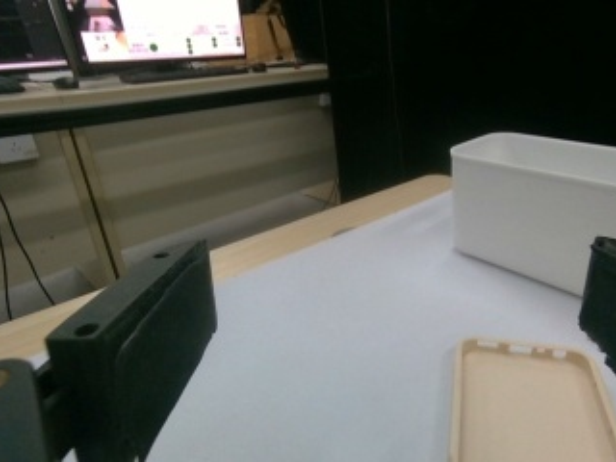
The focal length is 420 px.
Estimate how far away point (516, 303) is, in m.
0.315
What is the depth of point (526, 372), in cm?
25.1
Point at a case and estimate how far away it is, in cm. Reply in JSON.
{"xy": [530, 405], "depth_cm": 22.9}
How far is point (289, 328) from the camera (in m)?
0.295
